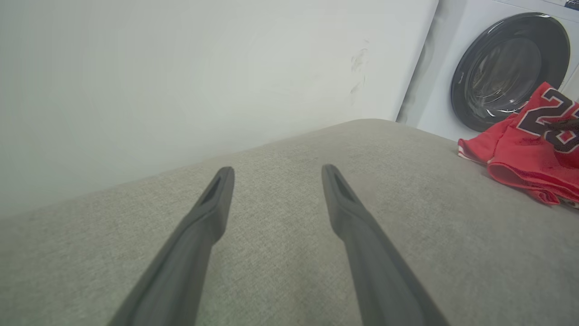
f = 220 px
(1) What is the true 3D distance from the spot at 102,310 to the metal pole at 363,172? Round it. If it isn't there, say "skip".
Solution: skip
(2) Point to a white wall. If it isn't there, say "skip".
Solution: 181,68
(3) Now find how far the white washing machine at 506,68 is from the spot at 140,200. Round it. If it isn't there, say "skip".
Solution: about 1.13m
